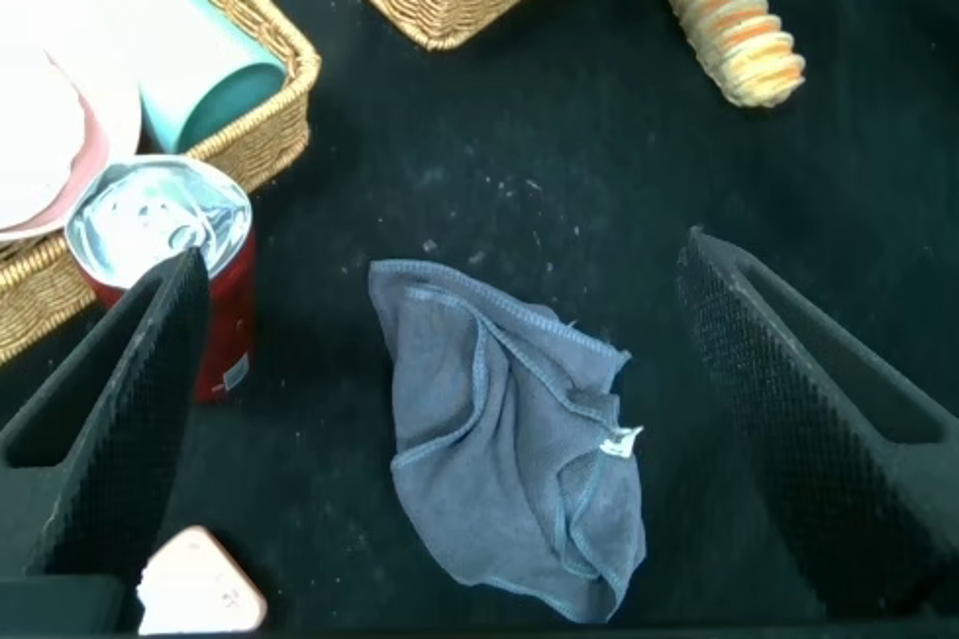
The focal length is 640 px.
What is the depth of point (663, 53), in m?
0.483
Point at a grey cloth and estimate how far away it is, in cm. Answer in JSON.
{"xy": [518, 498], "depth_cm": 30.3}
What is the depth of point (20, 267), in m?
0.271
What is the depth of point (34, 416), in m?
0.078
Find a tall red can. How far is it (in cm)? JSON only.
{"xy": [161, 204], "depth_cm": 20.7}
